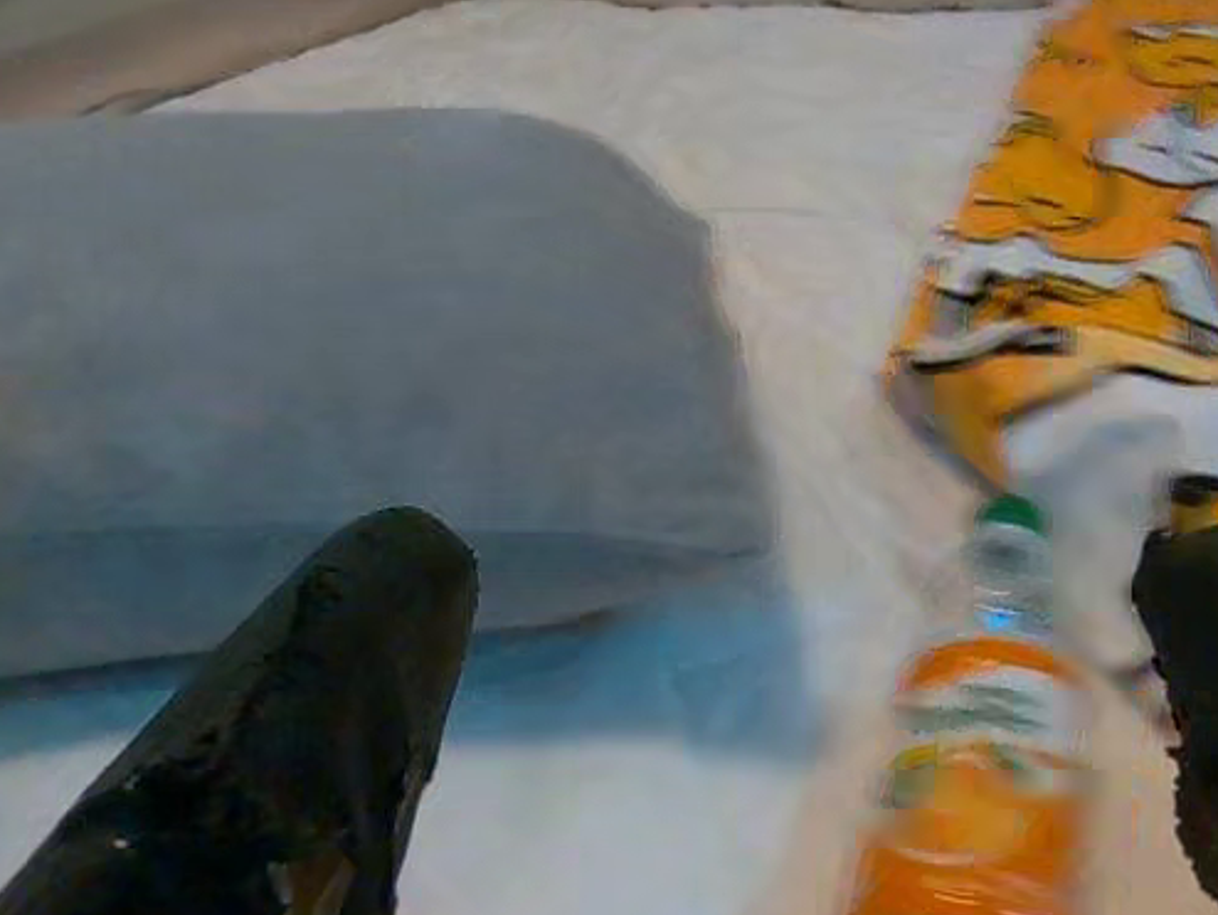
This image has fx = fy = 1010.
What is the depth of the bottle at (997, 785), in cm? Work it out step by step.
Real span ≈ 5.1 cm
Endpoints: (879, 790), (1082, 782)
Span in pixels = √((1082 − 879)² + (790 − 782)²) = 203 px
Depth = focal length × real span / span in pixels = 1010 × 5.1 / 203 = 25.4 cm
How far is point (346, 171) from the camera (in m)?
0.334
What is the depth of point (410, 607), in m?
0.087
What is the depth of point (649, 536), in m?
0.269
